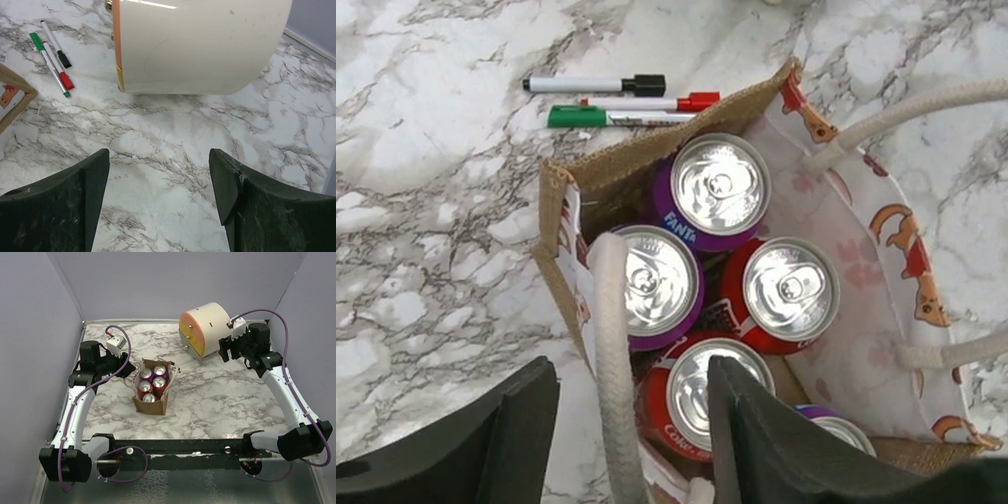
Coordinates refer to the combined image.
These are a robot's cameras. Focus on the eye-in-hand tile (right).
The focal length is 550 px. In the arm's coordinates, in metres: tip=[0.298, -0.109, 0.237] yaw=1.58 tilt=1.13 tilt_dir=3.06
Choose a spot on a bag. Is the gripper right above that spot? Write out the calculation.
Bag: at (851, 286)
Going straight down, the gripper lands at: (580, 409)
Error right in the image ~ 0.140 m
Error up in the image ~ 0.062 m
Image right, in the arm's axes = (cos(yaw), sin(yaw)) = (cos(1.58), sin(1.58)) = (-0.009, 1.000)
Image up, in the arm's axes = (-sin(yaw), cos(yaw)) = (-1.000, -0.009)
Move = error right * image right + error up * image up = 0.140 * (-0.009, 1.000) + 0.062 * (-1.000, -0.009) = (-0.063, 0.139) m
Goal = tip + move = (0.298, -0.109) + (-0.063, 0.139) = (0.235, 0.030) m
Distance to move = sqrt((-0.063)**2 + 0.139**2) = 0.153 m
Lined up (within 0.02 m)? 0.153 >= 0.02, so no
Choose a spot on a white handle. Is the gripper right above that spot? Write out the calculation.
White handle: at (613, 420)
Going straight down, the gripper lands at: (580, 409)
Error right in the image ~ -0.005 m (measured in the arm's xy plane; from this camera angle, the point appears right of the landing spot)
Error up in the image ~ -0.014 m
Image right, in the arm's axes = (cos(yaw), sin(yaw)) = (cos(1.58), sin(1.58)) = (-0.009, 1.000)
Image up, in the arm's axes = (-sin(yaw), cos(yaw)) = (-1.000, -0.009)
Move = error right * image right + error up * image up = -0.005 * (-0.009, 1.000) + (-0.014) * (-1.000, -0.009) = (0.014, -0.005) m
Goal = tip + move = (0.298, -0.109) + (0.014, -0.005) = (0.312, -0.114) m
Distance to move = sqrt(0.014**2 + (-0.005)**2) = 0.015 m
Lined up (within 0.02 m)? 0.015 < 0.02, so yes
